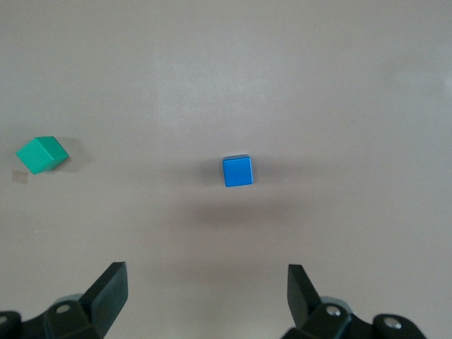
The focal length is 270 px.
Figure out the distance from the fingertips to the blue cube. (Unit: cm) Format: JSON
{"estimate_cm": 32.9}

